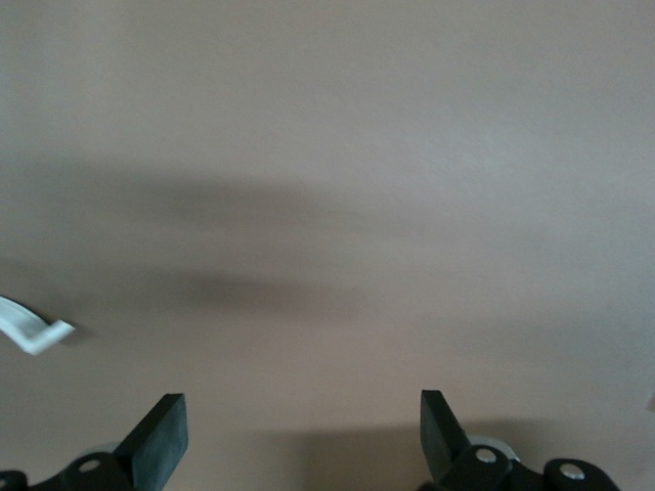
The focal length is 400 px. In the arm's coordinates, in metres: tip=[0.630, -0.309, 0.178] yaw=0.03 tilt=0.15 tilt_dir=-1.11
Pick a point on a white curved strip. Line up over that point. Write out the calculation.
White curved strip: pixel (32, 333)
Going straight down, the gripper lands at: (305, 275)
Error right in the picture: about -0.226 m
Error up in the picture: about -0.037 m
Picture right, in the arm's axes = (cos(yaw), sin(yaw)) = (cos(0.03), sin(0.03)) = (1.000, 0.030)
Picture up, in the arm's axes = (-sin(yaw), cos(yaw)) = (-0.030, 1.000)
Move = error right * picture right + error up * picture up = -0.226 * (1.000, 0.030) + (-0.037) * (-0.030, 1.000) = (-0.225, -0.044) m
Target = tip + move = (0.630, -0.309) + (-0.225, -0.044) = (0.405, -0.353) m
Distance to move = sqrt((-0.225)^2 + (-0.044)^2) = 0.229 m
Lined up before the move (within 0.02 m)? 0.229 >= 0.02, so no
